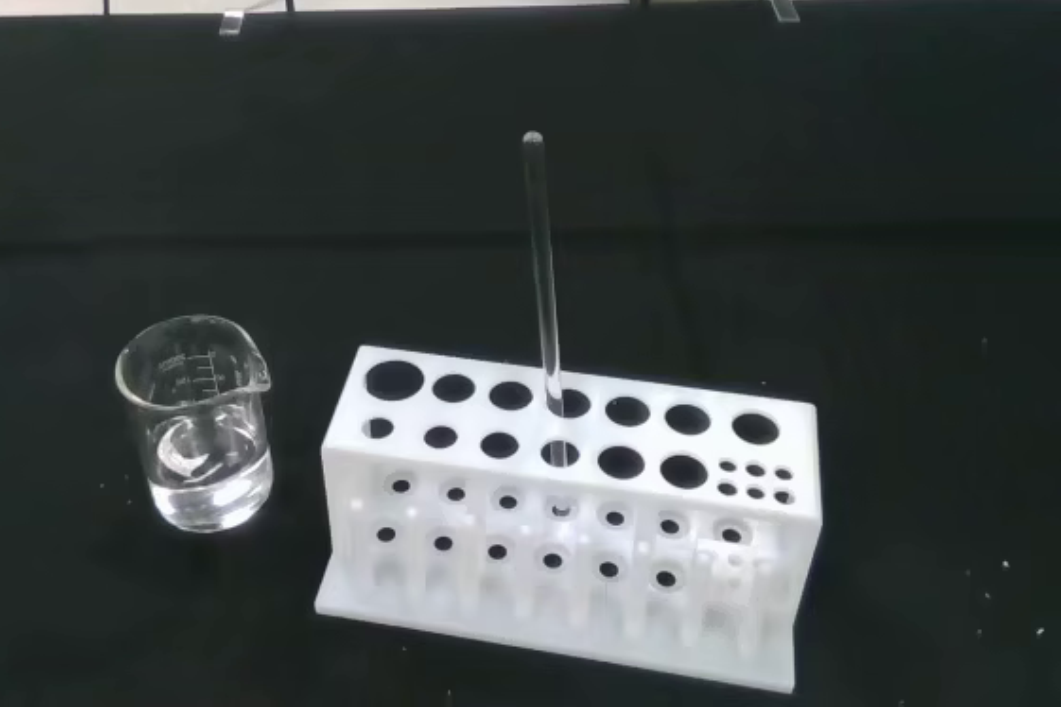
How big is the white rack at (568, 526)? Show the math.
Actual size ≈ 22.7 cm
Edge pixels: (322, 466), (814, 551)
Size in pixels = √((814 − 322)² + (551 − 466)²) = 499 px
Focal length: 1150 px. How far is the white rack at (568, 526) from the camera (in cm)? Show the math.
Distance = focal length × actual size ÷ size in pixels = 1150 × 22.7 ÷ 499 = 52.3 cm
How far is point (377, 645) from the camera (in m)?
0.557
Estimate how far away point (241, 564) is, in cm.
59.3
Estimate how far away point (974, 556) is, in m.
0.593
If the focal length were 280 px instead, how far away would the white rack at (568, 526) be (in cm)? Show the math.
Distance = focal length × actual size ÷ size in pixels = 280 × 22.7 ÷ 499 = 12.7 cm
